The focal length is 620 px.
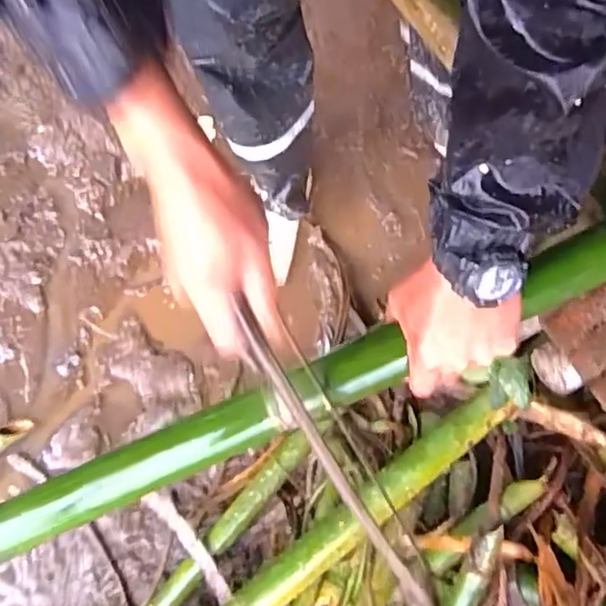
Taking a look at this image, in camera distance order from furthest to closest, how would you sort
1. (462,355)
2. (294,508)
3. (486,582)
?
1. (294,508)
2. (486,582)
3. (462,355)

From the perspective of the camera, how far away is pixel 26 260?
1188 mm

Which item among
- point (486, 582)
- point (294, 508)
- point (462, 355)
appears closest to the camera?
point (462, 355)

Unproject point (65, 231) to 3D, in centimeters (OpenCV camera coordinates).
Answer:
(-44.9, -14.4, 120.6)

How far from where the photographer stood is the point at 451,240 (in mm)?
449

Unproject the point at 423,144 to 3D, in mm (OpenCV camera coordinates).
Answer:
(253, -335, 1248)

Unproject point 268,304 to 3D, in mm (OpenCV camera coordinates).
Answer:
(-21, -1, 407)

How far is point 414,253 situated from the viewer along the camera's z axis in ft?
3.951

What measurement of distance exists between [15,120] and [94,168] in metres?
0.187

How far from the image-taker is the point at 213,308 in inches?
15.91

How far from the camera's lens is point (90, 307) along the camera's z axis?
1.170 metres

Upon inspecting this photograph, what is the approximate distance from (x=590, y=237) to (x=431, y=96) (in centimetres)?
57.7

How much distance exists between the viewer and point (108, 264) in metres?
1.191

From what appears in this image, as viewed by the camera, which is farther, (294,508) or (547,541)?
(294,508)

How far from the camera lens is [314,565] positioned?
0.924m

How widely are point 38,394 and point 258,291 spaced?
85.8 centimetres

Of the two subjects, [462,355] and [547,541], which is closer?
[462,355]

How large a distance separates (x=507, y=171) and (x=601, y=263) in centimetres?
18.6

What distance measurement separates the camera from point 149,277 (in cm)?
118.6

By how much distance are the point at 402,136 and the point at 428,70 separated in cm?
34.7

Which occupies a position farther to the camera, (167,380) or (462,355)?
(167,380)

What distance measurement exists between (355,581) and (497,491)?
9.41 inches

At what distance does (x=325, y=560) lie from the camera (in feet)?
3.074
